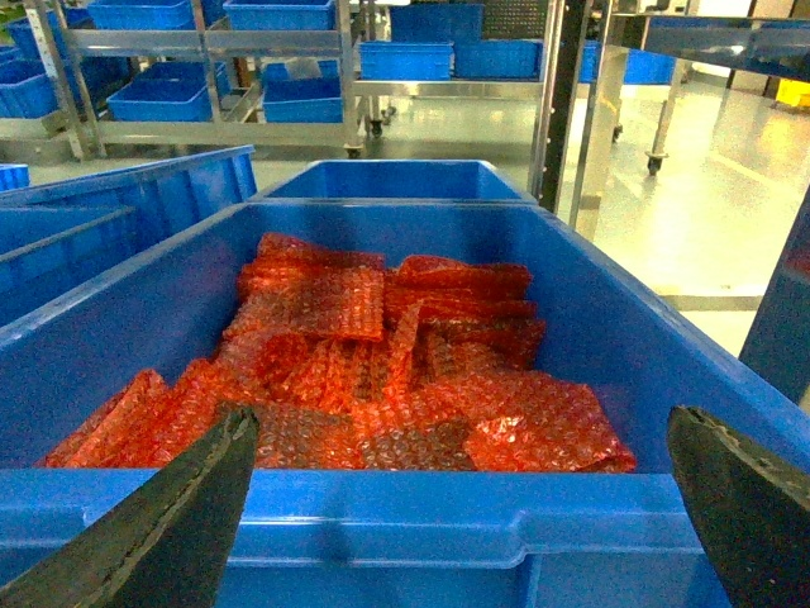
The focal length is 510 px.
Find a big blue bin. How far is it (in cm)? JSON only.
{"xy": [457, 180], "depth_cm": 102.8}
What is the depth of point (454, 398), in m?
0.322
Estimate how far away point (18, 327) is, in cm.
25.5
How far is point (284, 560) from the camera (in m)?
0.144
